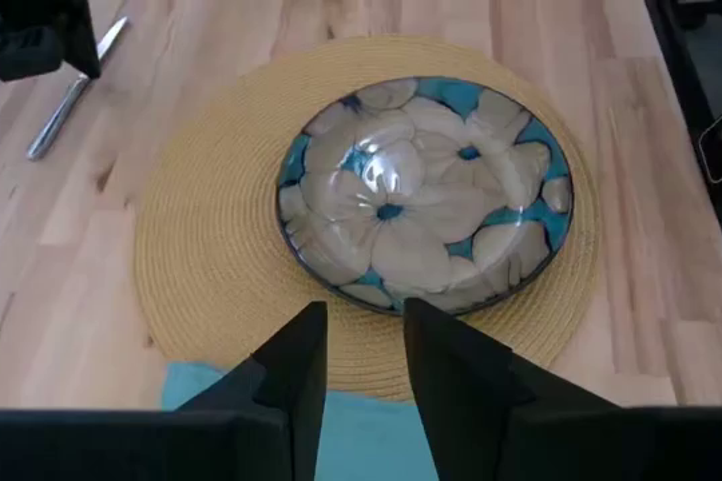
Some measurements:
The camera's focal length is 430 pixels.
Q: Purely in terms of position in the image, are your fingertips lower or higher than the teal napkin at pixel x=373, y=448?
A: higher
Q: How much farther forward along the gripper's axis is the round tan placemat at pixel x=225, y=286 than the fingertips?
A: 20.7 centimetres
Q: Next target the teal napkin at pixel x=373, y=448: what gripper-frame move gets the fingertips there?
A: right 1.7 centimetres, down 14.2 centimetres, forward 10.0 centimetres
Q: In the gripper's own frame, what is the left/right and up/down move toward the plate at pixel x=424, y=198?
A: right 6.5 centimetres, down 2.4 centimetres
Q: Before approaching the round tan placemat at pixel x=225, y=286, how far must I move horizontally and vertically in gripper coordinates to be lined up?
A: left 8.9 centimetres, down 8.9 centimetres
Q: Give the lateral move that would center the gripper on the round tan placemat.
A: left 8.9 centimetres
